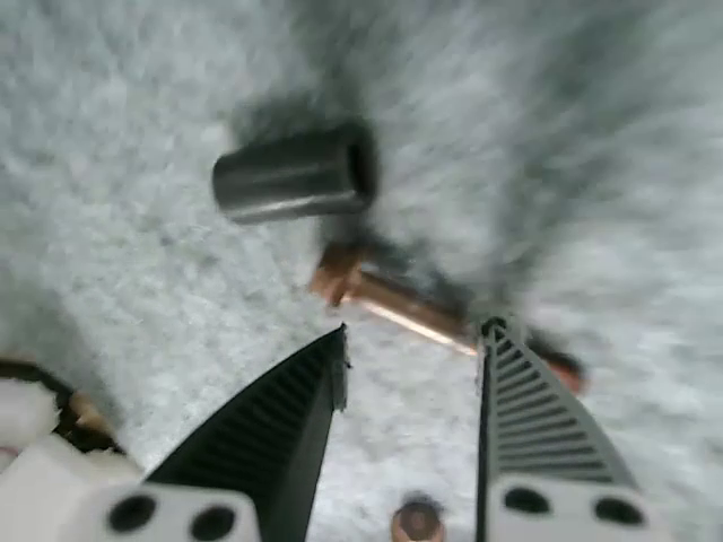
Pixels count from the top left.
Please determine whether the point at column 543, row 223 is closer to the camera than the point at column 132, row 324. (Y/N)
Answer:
Y
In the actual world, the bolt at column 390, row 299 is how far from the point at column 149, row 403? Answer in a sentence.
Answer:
It comes to 5.4 inches.
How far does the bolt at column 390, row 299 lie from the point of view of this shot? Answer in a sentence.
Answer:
It's roughly 5.8 inches from the lens.
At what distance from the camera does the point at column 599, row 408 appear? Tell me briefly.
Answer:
Maybe 6.4 inches.
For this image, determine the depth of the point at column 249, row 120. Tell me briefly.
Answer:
Roughly 5.5 inches from the viewpoint.
